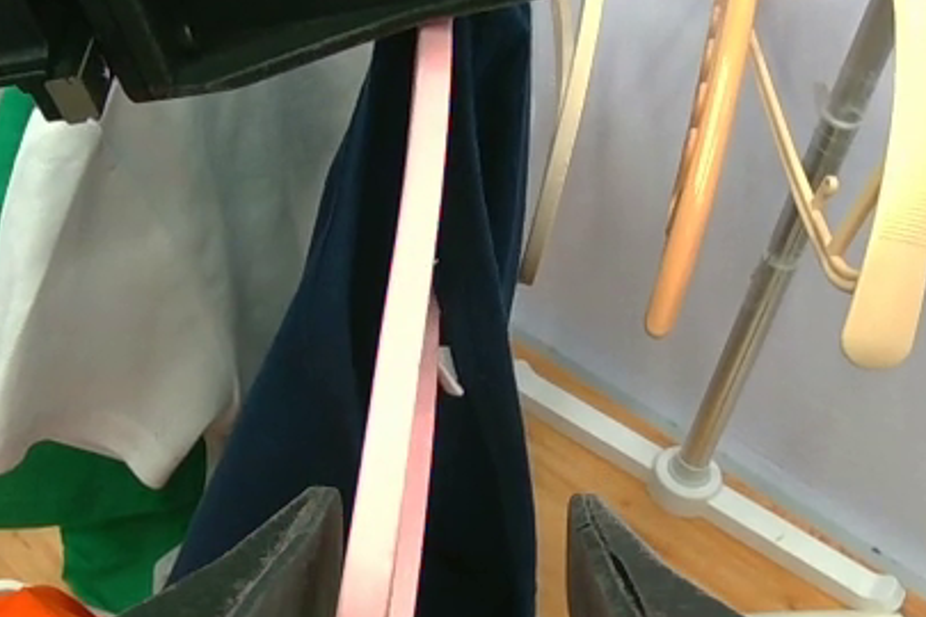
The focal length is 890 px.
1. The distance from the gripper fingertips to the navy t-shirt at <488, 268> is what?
I'd put it at 9.8 cm.
